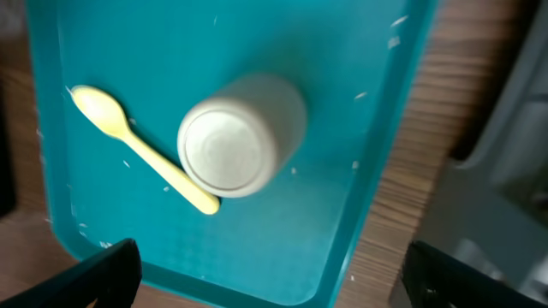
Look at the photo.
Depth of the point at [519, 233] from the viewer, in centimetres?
13.3 centimetres
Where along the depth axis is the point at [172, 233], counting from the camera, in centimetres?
28.0 centimetres
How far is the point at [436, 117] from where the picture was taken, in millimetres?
201 millimetres
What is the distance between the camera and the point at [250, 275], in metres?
0.278 metres
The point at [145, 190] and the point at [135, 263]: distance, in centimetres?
19.3 centimetres
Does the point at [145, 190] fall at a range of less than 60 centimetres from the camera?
yes
